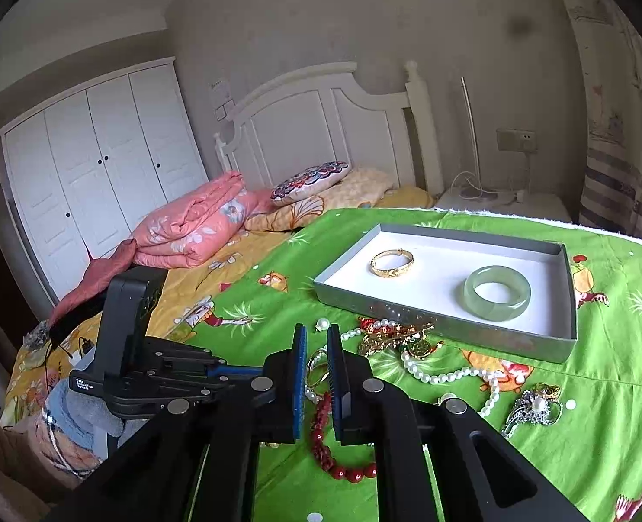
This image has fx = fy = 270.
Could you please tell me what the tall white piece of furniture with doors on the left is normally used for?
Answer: It is normally used for storing clothes and other belongings.
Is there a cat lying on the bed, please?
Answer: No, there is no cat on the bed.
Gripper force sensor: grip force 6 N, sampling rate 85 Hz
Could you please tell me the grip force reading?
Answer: It is 6 N.
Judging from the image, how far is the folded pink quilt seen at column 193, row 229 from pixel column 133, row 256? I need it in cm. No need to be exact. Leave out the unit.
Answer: 48
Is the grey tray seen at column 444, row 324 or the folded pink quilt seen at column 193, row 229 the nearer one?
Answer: grey tray
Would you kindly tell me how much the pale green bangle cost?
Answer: I'm sorry, but I can't tell its price from the photo.
